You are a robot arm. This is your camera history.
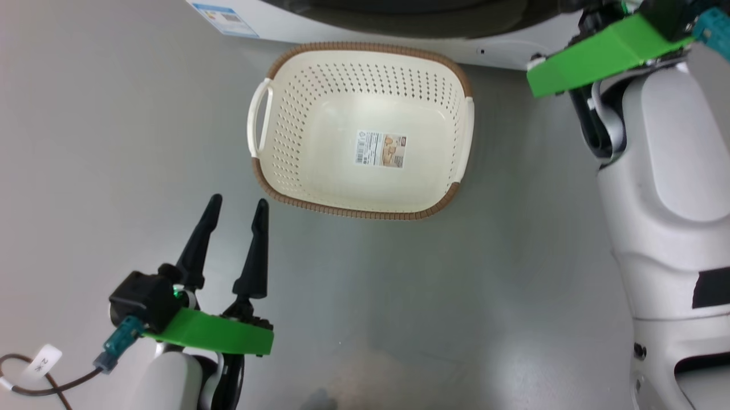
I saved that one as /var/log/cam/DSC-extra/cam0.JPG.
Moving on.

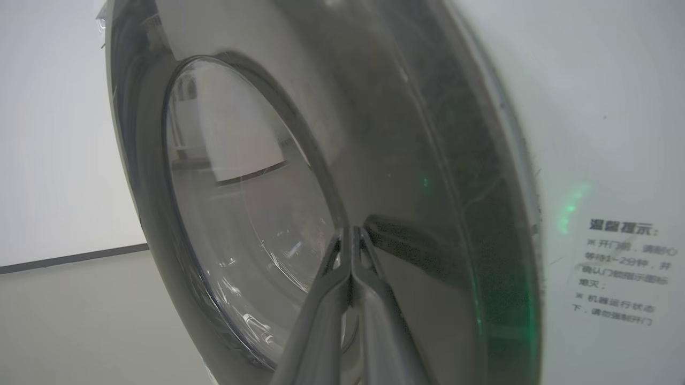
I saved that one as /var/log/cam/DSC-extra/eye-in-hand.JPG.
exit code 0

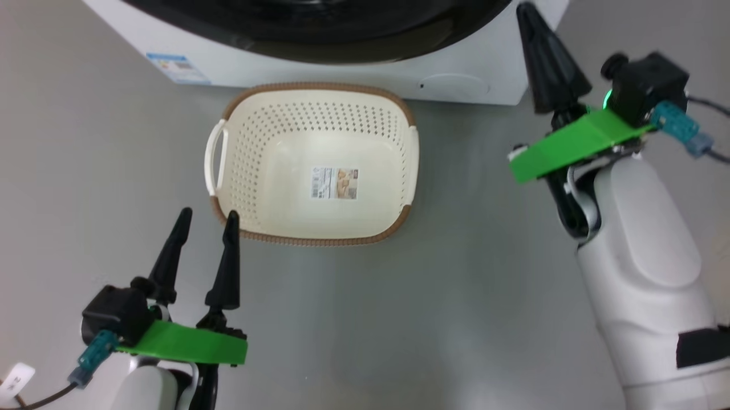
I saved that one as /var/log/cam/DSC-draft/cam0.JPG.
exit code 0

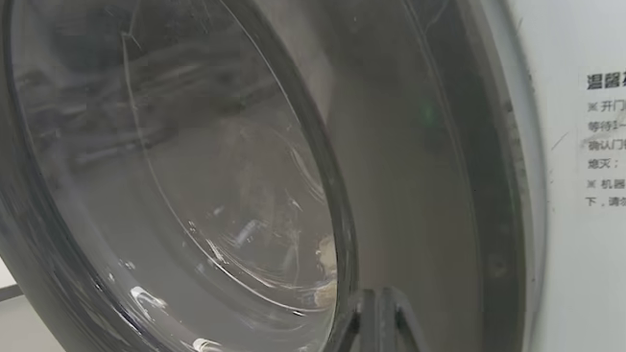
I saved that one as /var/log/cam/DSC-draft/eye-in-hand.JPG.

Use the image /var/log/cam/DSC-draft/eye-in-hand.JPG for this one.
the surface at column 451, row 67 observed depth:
13.5 cm.
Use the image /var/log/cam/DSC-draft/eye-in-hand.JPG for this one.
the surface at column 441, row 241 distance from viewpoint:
15.4 cm.
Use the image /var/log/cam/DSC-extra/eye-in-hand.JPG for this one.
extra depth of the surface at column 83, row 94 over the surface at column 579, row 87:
100.2 cm.
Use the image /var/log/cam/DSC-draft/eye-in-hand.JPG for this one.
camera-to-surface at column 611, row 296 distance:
15.7 cm.
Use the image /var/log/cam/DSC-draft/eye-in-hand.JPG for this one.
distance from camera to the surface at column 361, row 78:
15.4 cm.
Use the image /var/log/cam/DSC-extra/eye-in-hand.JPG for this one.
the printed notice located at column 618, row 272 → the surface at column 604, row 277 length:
0.5 cm.
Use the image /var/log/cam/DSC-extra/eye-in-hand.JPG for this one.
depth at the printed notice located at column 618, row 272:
8.7 cm.
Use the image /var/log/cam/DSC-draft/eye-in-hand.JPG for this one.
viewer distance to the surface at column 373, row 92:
15.2 cm.
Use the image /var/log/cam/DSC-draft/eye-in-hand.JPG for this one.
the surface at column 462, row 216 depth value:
14.7 cm.
